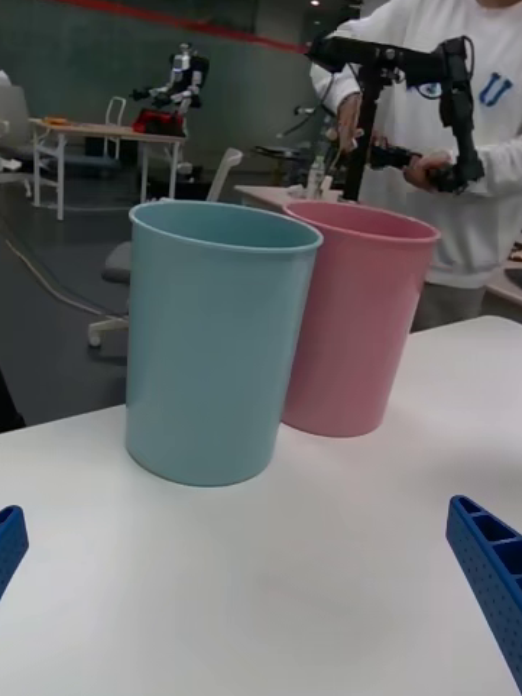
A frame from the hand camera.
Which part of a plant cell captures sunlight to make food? The chloroplast
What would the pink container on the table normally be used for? Holding trash
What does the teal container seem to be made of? Smooth plastic
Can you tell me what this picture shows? Two open bins, one teal and one pink, stand on a white table between blue gripper fingers, with a person in a white sweatshirt and some robotic equipment in the room behind.
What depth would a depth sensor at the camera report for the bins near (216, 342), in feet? Roughly 1.3 ft.
